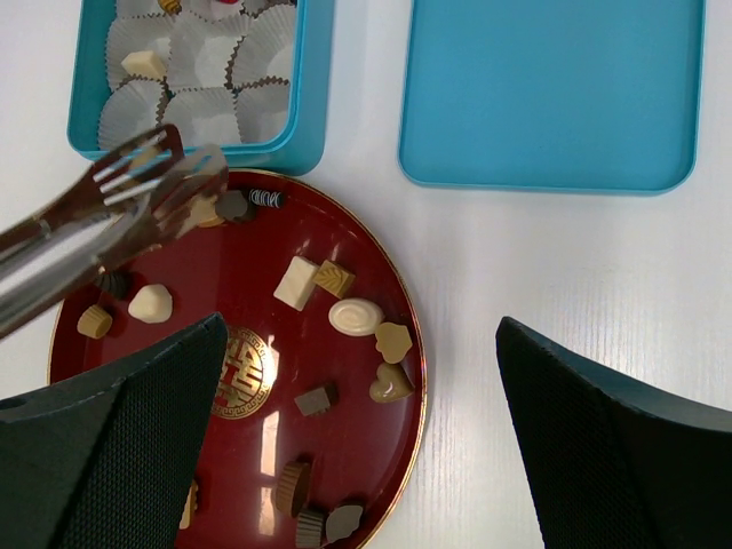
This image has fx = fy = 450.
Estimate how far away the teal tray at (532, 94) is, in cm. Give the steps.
Real span ≈ 19.0 cm
Edges: (405, 96), (698, 96)
Span in the image = 698 − 405 = 293 px
Distance = focal length × real span ÷ span in the image = 450 × 19.0 ÷ 293 = 29.2 cm
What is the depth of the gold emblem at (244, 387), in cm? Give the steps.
Real span ≈ 6.3 cm
Edges: (239, 417), (255, 334)
Span in the image = √((255 − 239)² + (417 − 334)²) = 85 px
Distance = focal length × real span ÷ span in the image = 450 × 6.3 ÷ 85 = 33.4 cm
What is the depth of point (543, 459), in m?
0.11
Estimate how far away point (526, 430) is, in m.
0.12
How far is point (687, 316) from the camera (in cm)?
27.2
